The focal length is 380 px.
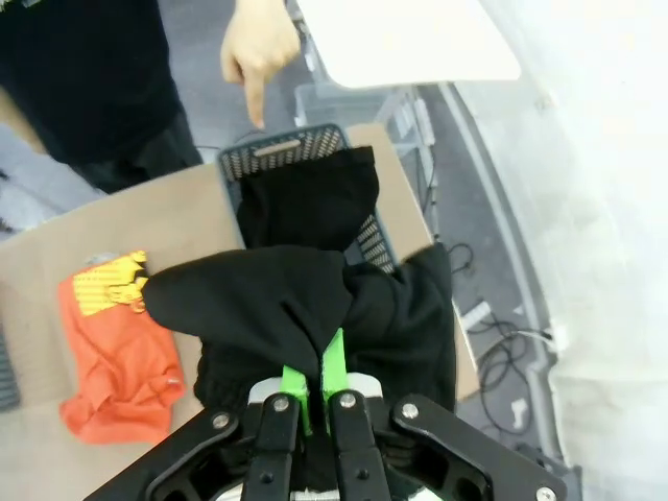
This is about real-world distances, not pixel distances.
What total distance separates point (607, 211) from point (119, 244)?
5.286 ft

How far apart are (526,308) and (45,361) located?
1983 millimetres

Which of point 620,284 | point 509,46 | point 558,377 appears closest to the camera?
point 620,284

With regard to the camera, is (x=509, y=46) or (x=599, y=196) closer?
(x=599, y=196)

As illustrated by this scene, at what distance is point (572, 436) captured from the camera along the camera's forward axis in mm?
1606

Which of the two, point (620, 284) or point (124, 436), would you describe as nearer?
point (124, 436)

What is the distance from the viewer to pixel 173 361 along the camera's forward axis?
584 mm

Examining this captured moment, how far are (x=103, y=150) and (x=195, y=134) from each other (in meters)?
1.024

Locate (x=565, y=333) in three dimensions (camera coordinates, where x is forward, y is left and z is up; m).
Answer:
(1.641, -1.158, -0.367)

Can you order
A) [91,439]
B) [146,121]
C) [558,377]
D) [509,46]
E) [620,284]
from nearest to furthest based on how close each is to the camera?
1. [91,439]
2. [146,121]
3. [620,284]
4. [509,46]
5. [558,377]

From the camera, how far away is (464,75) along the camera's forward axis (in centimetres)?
86.7

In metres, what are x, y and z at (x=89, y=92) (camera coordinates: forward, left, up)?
(0.512, 0.421, 0.289)

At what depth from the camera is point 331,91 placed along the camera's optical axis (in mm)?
1666

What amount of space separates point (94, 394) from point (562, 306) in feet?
6.163

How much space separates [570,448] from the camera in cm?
167.3

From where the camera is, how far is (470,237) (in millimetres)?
1802

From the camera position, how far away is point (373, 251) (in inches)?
25.74

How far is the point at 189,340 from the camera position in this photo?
0.625m

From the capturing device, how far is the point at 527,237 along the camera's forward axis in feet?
5.794

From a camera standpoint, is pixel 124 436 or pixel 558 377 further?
pixel 558 377

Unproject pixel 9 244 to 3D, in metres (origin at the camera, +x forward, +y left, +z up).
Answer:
(0.576, 0.667, 0.032)

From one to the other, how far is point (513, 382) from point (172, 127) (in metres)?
1.836

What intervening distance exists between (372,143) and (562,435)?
192.0cm
